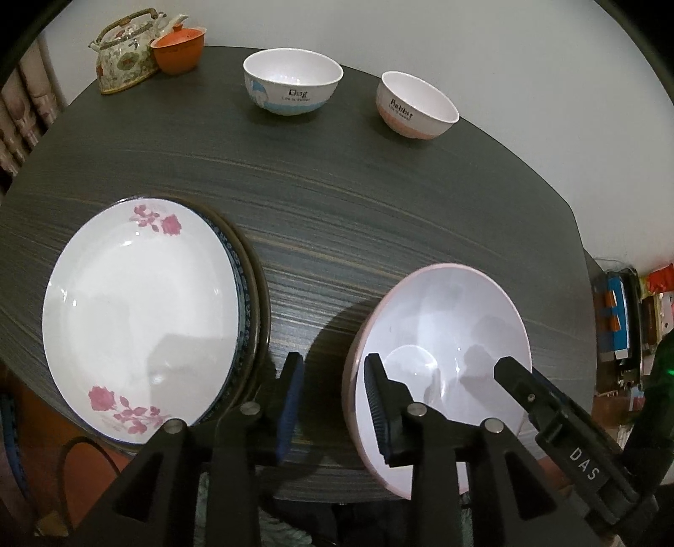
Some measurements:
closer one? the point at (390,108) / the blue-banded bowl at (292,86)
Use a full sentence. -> In the depth comparison of the point at (390,108) and the blue-banded bowl at (292,86), the closer one is the blue-banded bowl at (292,86).
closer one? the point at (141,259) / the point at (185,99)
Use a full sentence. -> In the depth comparison of the point at (141,259) and the point at (185,99), the closer one is the point at (141,259).
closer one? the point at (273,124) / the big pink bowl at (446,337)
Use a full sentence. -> In the depth comparison of the point at (273,124) and the big pink bowl at (446,337), the closer one is the big pink bowl at (446,337).
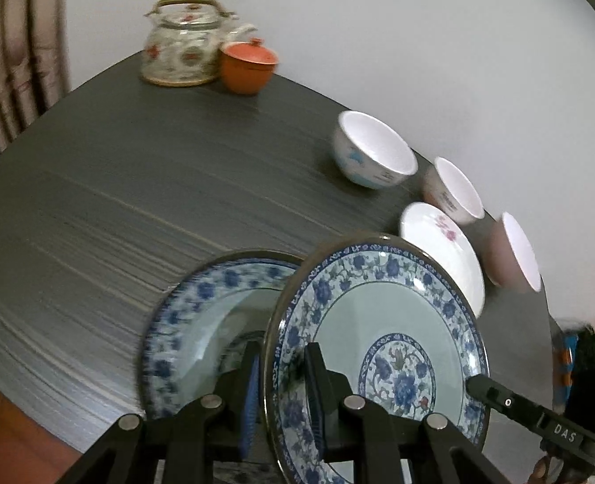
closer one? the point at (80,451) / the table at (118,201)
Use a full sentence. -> In the depth comparison of the point at (80,451) and the table at (118,201), the closer one is the point at (80,451).
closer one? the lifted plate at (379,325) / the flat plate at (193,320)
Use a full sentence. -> In the depth comparison of the lifted plate at (379,325) and the flat plate at (193,320), the closer one is the lifted plate.
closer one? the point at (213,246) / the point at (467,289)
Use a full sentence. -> In the depth comparison of the point at (213,246) and the point at (467,289), the closer one is the point at (213,246).
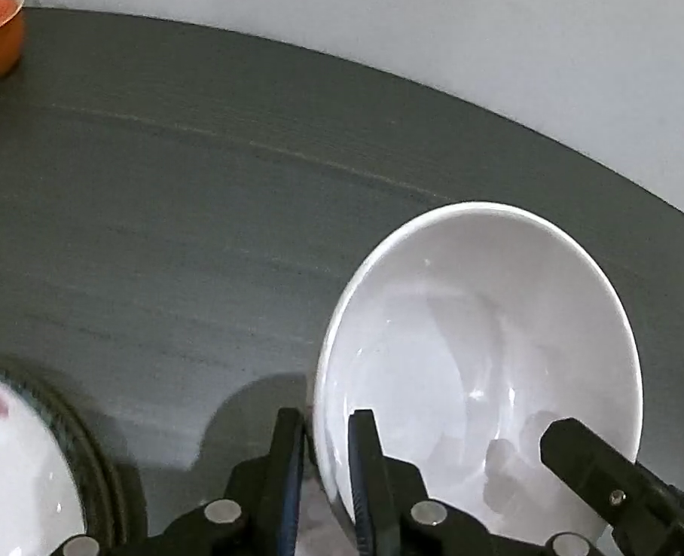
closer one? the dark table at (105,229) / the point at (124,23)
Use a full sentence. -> In the depth comparison of the dark table at (105,229) and the point at (124,23), the closer one is the dark table at (105,229).
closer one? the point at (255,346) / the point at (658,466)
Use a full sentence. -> In the depth comparison of the point at (255,346) and the point at (658,466), the closer one is the point at (255,346).
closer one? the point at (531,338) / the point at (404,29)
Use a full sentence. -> In the depth comparison of the point at (531,338) and the point at (404,29), the closer one is the point at (531,338).
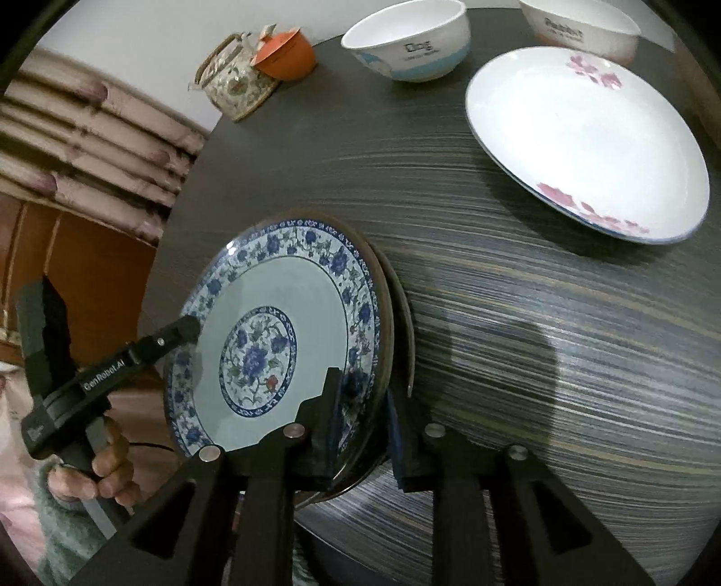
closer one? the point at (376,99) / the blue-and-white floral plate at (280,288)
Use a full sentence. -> In the depth comparison of the point at (376,99) and the blue-and-white floral plate at (280,288), the closer one is the blue-and-white floral plate at (280,288).
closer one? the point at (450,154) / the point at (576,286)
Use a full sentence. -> In the depth comparison of the point at (450,154) and the point at (576,286), the closer one is the point at (576,286).
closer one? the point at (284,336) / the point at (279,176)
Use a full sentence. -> In the depth comparison of the point at (284,336) and the point at (279,176), the closer one is the point at (284,336).
